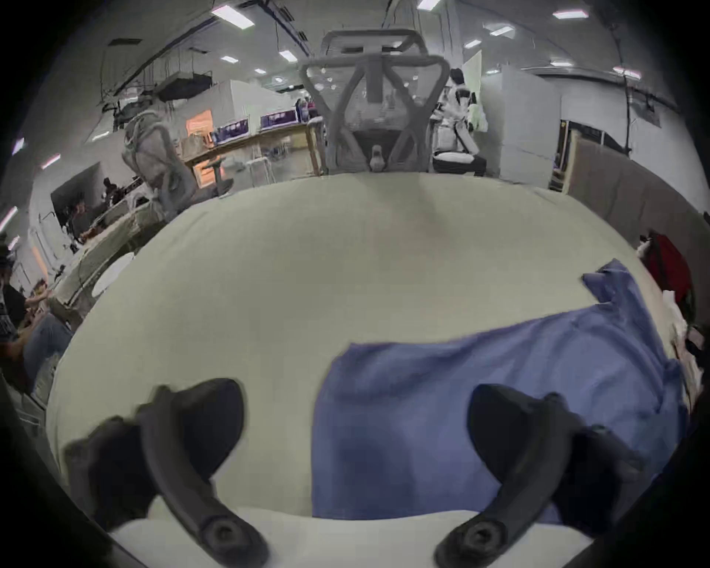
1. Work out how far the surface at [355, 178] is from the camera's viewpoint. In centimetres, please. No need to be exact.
About 69 centimetres from the camera.
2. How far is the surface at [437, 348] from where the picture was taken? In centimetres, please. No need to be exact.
Approximately 19 centimetres.
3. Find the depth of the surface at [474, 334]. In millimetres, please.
Around 200 millimetres.
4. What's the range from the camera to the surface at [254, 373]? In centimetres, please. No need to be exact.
Maybe 19 centimetres.
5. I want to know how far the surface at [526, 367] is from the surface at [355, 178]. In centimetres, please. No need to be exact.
roughly 72 centimetres
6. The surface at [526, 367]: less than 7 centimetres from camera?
Nope.
